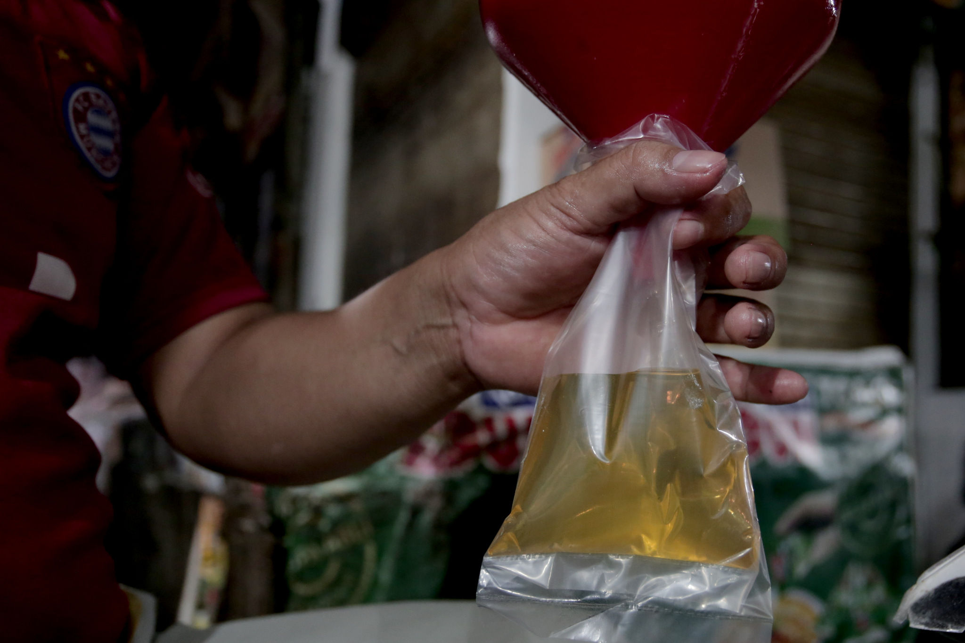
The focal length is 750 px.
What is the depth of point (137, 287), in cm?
52.7
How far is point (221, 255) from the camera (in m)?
0.558
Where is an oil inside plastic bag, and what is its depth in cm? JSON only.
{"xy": [630, 472], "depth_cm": 34.9}
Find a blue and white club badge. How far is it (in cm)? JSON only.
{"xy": [94, 127], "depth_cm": 45.5}
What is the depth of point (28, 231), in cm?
40.1
